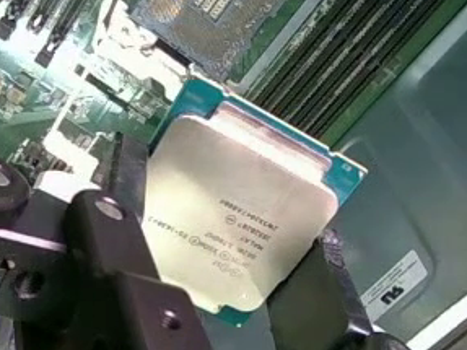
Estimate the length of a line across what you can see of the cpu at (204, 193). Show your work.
Real size ≈ 4.3 cm
Edge pixels: (147, 160), (306, 251)
Size in pixels = √((306 − 147)² + (251 − 160)²) = 183 px
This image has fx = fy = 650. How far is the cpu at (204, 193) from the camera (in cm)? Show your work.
Depth = focal length × real size / size in pixels = 650 × 4.3 / 183 = 15.3 cm
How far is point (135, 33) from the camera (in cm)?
28.2
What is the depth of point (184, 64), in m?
0.294
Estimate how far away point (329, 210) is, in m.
0.145
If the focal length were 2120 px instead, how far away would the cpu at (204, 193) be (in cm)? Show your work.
Depth = focal length × real size / size in pixels = 2120 × 4.3 / 183 = 49.8 cm
